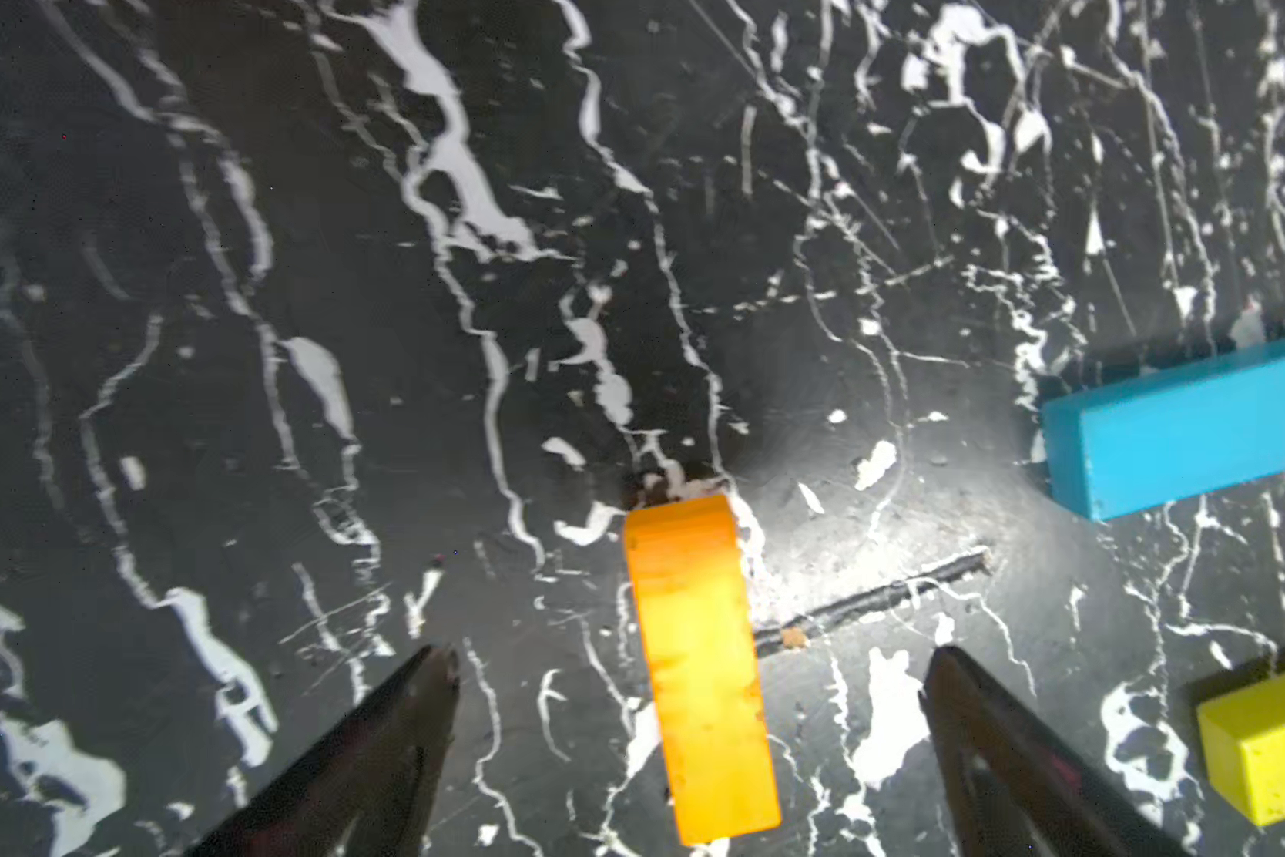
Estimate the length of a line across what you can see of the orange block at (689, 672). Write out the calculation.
Actual span ~ 2.8 cm
Edges: (650, 679), (758, 661)
Span in pixels = sqrt((758 - 650)**2 + (679 - 661)**2) = 109 px
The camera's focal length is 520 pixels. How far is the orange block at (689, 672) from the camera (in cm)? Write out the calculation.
Depth = focal length * actual span / span in pixels = 520 * 2.8 / 109 = 13.4 cm
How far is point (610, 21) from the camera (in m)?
0.124
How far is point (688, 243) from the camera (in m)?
0.133
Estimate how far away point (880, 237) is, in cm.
13.5
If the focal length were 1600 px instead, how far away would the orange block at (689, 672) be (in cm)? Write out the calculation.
Depth = focal length * actual span / span in pixels = 1600 * 2.8 / 109 = 41.1 cm
